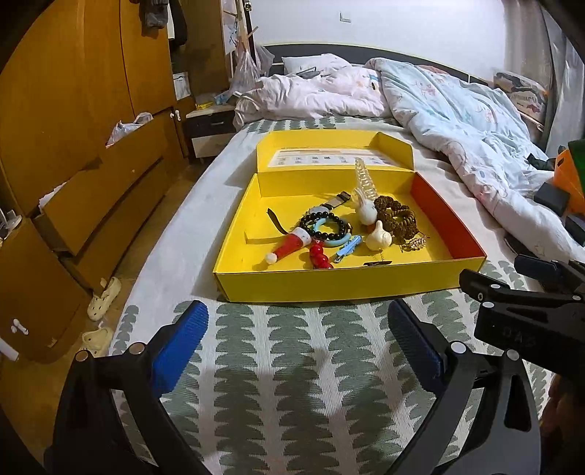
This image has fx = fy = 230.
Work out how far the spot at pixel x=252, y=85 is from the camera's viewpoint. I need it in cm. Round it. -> 111
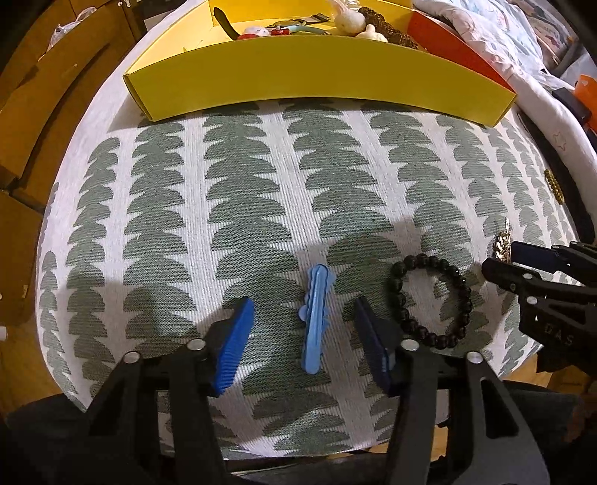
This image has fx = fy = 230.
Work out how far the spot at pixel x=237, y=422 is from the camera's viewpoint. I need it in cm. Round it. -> 10
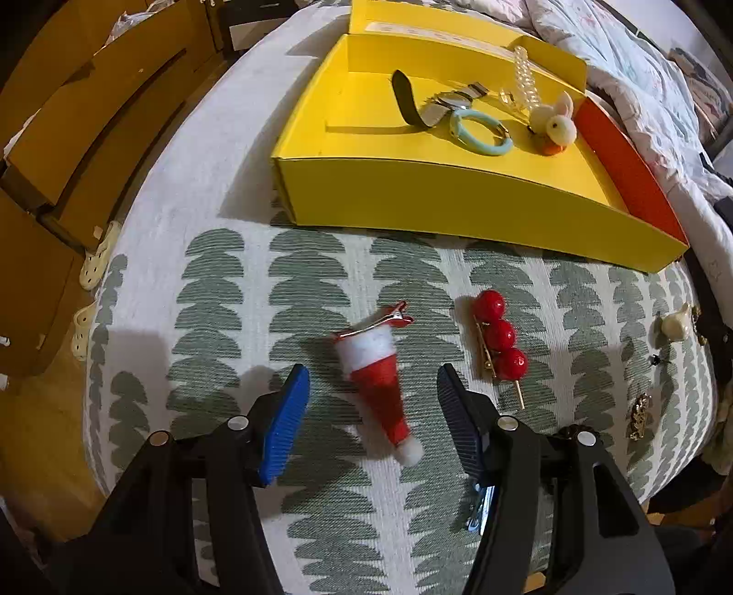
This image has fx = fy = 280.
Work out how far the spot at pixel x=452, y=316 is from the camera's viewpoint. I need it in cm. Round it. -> 16
